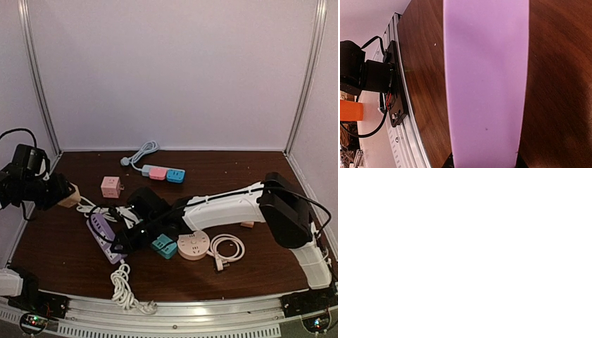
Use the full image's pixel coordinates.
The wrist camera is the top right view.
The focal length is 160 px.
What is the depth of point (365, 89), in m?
0.250
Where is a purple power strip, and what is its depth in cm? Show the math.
Location: (485, 70)
Endpoints: (445, 74), (527, 74)
Apparent size = 527 - 445 = 82 px
True size ≈ 3.2 cm
Distance = focal length * true size / apparent size = 160 * 3.2 / 82 = 6.2 cm
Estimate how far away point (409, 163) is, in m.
0.229
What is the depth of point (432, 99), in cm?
21.3
